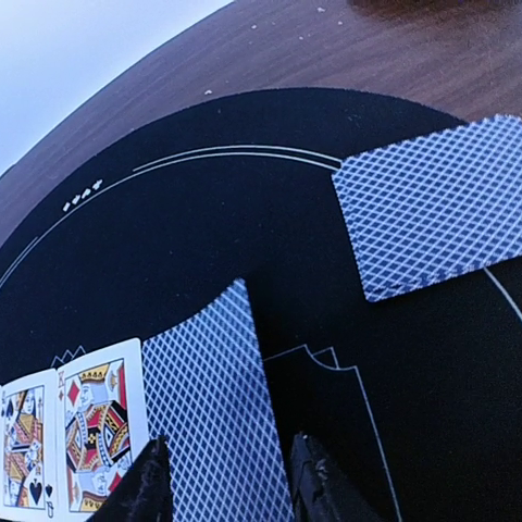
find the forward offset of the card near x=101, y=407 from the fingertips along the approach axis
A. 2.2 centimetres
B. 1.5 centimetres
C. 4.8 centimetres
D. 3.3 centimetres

C

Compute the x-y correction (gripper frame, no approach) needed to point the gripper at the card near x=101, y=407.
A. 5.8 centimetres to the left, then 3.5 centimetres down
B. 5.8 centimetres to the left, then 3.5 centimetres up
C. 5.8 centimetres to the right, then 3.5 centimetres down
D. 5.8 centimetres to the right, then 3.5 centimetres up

A

